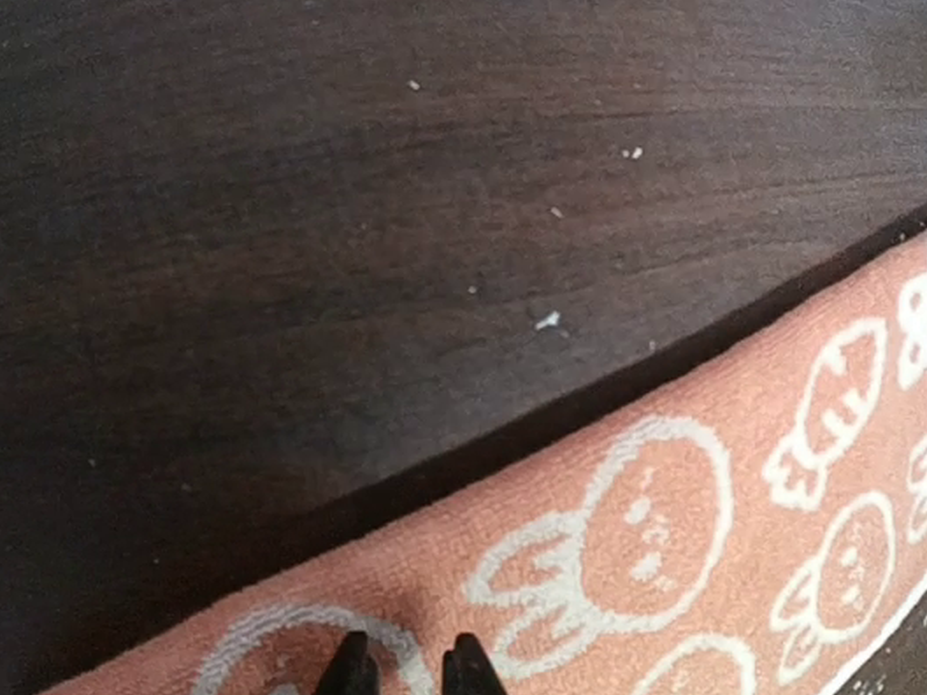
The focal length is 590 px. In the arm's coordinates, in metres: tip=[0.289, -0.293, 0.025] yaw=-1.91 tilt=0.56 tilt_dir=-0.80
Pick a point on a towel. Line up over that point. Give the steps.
Towel: pixel (680, 576)
Spot straight below the gripper: (403, 646)
Error right in the picture ~ 0.065 m
Error up in the picture ~ 0.004 m
Picture right, in the arm's axes = (cos(yaw), sin(yaw)) = (cos(-1.91), sin(-1.91)) = (-0.333, -0.943)
Picture up, in the arm's axes = (-sin(yaw), cos(yaw)) = (0.943, -0.333)
Move = error right * picture right + error up * picture up = 0.065 * (-0.333, -0.943) + 0.004 * (0.943, -0.333) = (-0.018, -0.063) m
New position = tip + move = (0.289, -0.293) + (-0.018, -0.063) = (0.271, -0.356) m
Length of the move = sqrt((-0.018)**2 + (-0.063)**2) = 0.066 m
Lined up before moving (within 0.02 m)? 0.066 >= 0.02, so no
